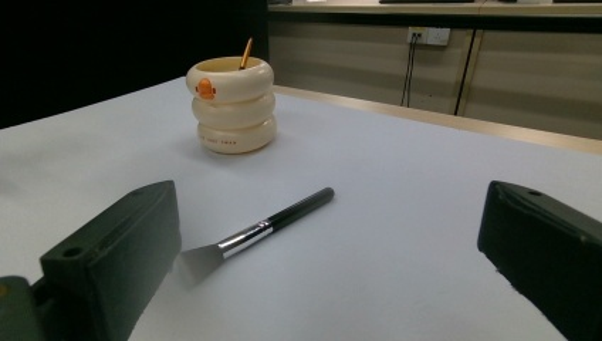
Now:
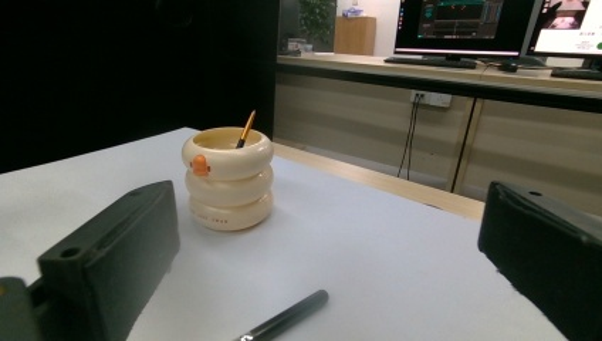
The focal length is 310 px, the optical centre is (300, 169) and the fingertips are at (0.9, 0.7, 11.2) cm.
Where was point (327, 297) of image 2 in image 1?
[333, 194]
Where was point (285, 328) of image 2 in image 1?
[295, 219]
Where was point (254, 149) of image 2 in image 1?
[255, 72]
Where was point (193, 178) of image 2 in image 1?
[200, 104]
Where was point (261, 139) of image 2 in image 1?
[261, 64]
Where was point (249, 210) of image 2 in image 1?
[255, 133]
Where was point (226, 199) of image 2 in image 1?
[232, 121]
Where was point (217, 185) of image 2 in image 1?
[223, 108]
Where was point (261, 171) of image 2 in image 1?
[264, 94]
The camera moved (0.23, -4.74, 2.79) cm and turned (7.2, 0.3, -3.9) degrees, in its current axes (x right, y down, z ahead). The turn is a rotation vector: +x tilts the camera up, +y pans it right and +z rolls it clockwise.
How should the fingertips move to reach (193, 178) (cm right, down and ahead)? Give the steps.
Match in image 1: (200, 104)
Lens distortion: small
Corrected for the turn = (200, 104) rotated by (-7.2, -0.3, 3.9) degrees = (203, 137)
Parallax in y = 137 − 178 = -41 px
Pixels from centre = 137 − 169 = -32 px
Depth = (focal length × move down − pixels from centre × move ahead) / parallax = (310 × (-4.74) − (-32) × 2.79) / (-41) = (-1469.4 − (-89.28)) / (-41) = -1380.12 / (-41) = 33.7 cm
Right of the camera = (x − centre x) × depth / focal length = (193 − 300) × 33.7 / 310 = -11.6 cm
Down from the camera = (y − centre y) × depth / focal length = (178 − 169) × 33.7 / 310 = 1.0 cm
From the fingertips = (right, down, depth) − fingertips = (-11.6, 1.0, 33.7) − (0.9, 0.7, 11.2) = (-12.5, 0.3, 22.5) cm
If I closed now, would that point be between the fingertips? no
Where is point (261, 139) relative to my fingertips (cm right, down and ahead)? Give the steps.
Match in image 1: (261, 64)
Lens distortion: small
Corrected for the turn = (261, 64) rotated by (-7.2, -0.3, 3.9) degrees = (266, 103)
Parallax in y = 103 − 139 = -36 px
Pixels from centre = 103 − 169 = -66 px
Depth = (focal length × move down − pixels from centre × move ahead) / parallax = (310 × (-4.74) − (-66) × 2.79) / (-36) = (-1469.4 − (-184.14)) / (-36) = -1285.26 / (-36) = 35.7 cm
Right of the camera = (x − centre x) × depth / focal length = (261 − 300) × 35.7 / 310 = -4.5 cm
Down from the camera = (y − centre y) × depth / focal length = (139 − 169) × 35.7 / 310 = -3.5 cm
From the fingertips = (right, down, depth) − fingertips = (-4.5, -3.5, 35.7) − (0.9, 0.7, 11.2) = (-5.4, -4.2, 24.5) cm
If I closed now, would that point be between the fingertips? no
